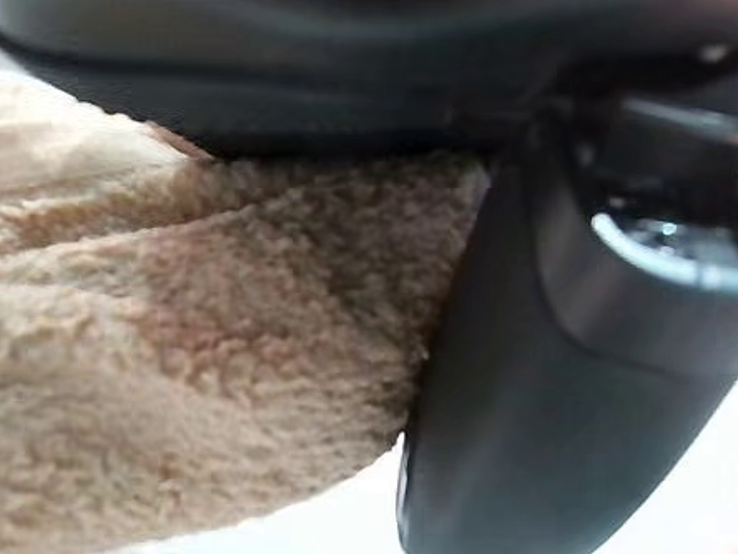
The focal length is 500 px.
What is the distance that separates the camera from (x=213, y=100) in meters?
0.063

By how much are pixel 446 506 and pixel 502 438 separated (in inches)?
0.66

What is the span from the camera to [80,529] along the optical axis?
80 millimetres

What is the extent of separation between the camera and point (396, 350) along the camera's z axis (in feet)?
0.246

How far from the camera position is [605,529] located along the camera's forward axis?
0.070 meters

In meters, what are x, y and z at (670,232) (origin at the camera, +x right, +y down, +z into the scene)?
(0.033, -0.005, 0.055)

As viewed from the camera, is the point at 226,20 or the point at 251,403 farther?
the point at 251,403

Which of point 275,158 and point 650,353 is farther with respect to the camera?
point 275,158

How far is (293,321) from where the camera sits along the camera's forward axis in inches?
2.88

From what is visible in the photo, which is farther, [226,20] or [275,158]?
[275,158]

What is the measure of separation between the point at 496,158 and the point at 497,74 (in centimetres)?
1.5

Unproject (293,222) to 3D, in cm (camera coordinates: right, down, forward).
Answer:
(-1.1, -0.8, 7.4)

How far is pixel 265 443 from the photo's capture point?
76 mm

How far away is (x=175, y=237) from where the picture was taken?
7.5 cm

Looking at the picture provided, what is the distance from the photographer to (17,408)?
73 mm

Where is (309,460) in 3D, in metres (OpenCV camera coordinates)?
(-0.009, 0.029, 0.078)

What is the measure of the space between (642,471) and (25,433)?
0.283ft

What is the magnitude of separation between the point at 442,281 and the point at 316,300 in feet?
0.062

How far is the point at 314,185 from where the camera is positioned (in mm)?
75

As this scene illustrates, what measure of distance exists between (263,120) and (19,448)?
6.0 centimetres

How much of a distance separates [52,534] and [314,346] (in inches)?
2.10
